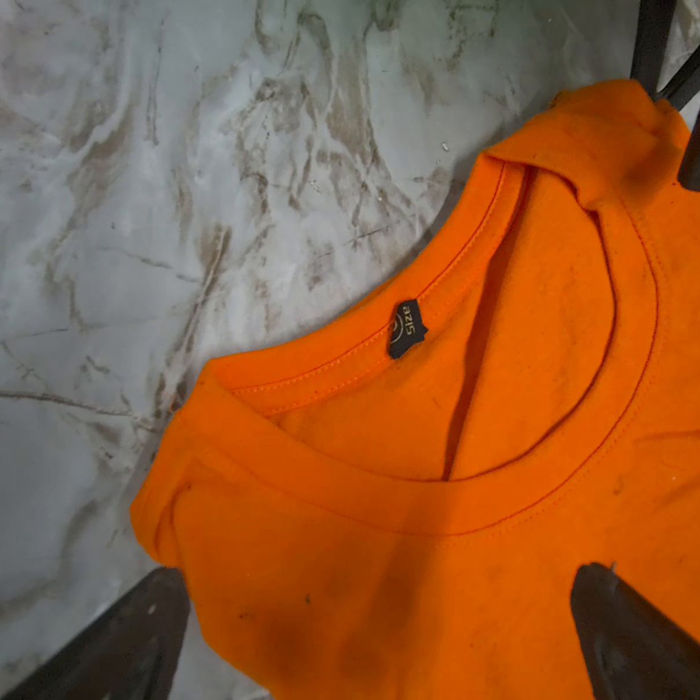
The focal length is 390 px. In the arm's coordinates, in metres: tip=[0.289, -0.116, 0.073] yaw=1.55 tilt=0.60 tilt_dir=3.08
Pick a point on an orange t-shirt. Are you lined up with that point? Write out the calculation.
Orange t-shirt: at (629, 409)
Spot straight below the gripper: (381, 531)
Error right in the image ≈ 0.095 m
Error up in the image ≈ 0.040 m
Image right, in the arm's axes = (cos(yaw), sin(yaw)) = (cos(1.55), sin(1.55)) = (0.021, 1.000)
Image up, in the arm's axes = (-sin(yaw), cos(yaw)) = (-1.000, 0.021)
Move = error right · image right + error up · image up = 0.095 · (0.021, 1.000) + 0.040 · (-1.000, 0.021) = (-0.038, 0.096) m
New position = tip + move = (0.289, -0.116) + (-0.038, 0.096) = (0.251, -0.020) m
Length of the move = √((-0.038)² + 0.096²) = 0.103 m
Lined up (within 0.02 m)? 0.103 ≥ 0.02, so no
